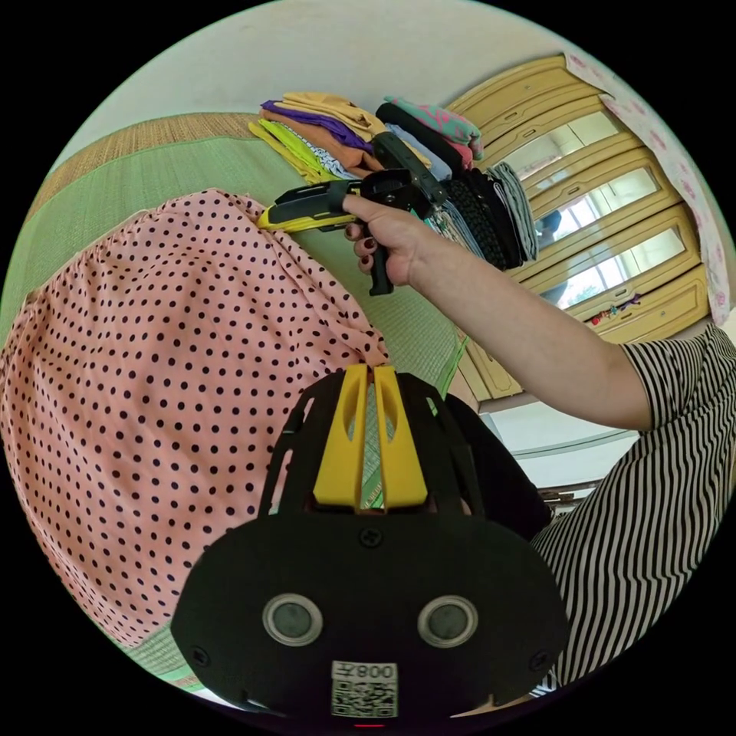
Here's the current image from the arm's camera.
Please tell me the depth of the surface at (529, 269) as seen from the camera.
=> The scene depth at the surface at (529, 269) is 38.5 inches.
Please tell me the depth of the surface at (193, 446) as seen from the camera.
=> The scene depth at the surface at (193, 446) is 5.1 inches.
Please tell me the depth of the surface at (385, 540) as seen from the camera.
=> The scene depth at the surface at (385, 540) is 1.8 inches.
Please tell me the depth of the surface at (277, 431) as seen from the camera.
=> The scene depth at the surface at (277, 431) is 6.8 inches.
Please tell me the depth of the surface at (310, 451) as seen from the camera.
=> The scene depth at the surface at (310, 451) is 3.0 inches.
